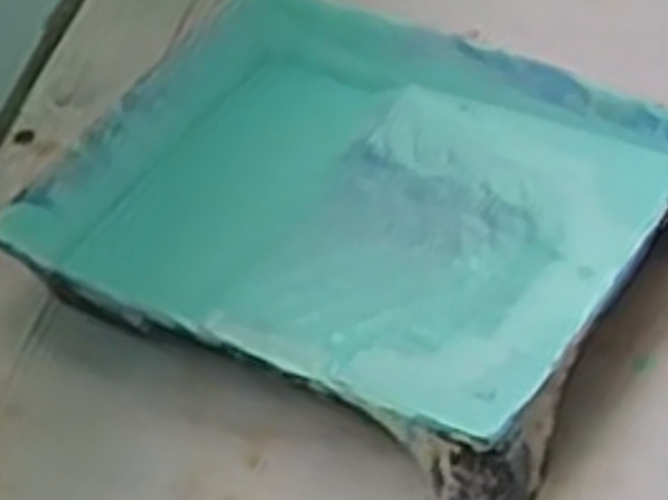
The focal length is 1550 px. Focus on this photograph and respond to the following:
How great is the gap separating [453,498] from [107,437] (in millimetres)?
206

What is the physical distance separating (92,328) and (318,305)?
14.4 cm

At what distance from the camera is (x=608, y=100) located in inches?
34.87

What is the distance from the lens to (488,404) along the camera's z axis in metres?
0.79

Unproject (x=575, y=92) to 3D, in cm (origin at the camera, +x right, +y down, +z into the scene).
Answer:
(14.1, -9.2, 89.6)

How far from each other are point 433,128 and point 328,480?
234 mm

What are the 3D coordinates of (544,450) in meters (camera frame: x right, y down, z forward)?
(0.107, 0.101, 0.779)

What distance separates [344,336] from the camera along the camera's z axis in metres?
0.84

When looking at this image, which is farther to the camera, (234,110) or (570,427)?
(234,110)

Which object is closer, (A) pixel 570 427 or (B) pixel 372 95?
(A) pixel 570 427

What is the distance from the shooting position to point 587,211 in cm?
87.0

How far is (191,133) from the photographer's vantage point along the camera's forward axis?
3.165 ft

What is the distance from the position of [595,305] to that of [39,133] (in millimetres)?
417

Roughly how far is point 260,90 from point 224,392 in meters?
0.22

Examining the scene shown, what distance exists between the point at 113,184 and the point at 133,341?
98 mm

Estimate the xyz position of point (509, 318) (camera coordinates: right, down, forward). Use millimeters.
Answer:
(95, 37, 833)

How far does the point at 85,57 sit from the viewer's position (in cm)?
106.1

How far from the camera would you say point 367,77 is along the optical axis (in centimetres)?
99.5

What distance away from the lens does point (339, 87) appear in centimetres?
100.3

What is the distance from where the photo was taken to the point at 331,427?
2.755ft
